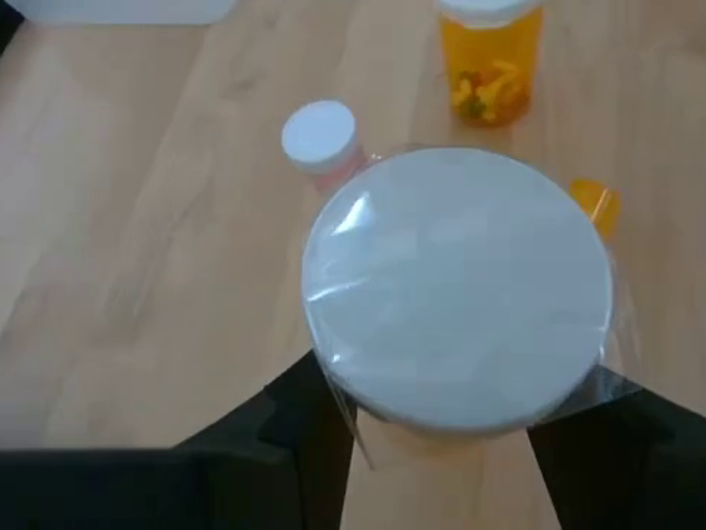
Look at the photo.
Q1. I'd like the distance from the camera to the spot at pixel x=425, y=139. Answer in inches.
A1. Around 8.9 inches.

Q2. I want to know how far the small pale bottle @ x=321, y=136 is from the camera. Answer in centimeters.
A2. The camera is 16.2 centimeters from the small pale bottle @ x=321, y=136.

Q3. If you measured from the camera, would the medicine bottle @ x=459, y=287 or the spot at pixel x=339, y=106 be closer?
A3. The medicine bottle @ x=459, y=287, it seems.

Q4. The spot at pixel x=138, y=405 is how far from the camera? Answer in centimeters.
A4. Roughly 20.9 centimeters from the viewpoint.

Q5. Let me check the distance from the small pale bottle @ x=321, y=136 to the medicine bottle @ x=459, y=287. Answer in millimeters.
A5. Roughly 111 millimeters.

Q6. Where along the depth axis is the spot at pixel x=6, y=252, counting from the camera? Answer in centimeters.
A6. Roughly 26.8 centimeters from the viewpoint.

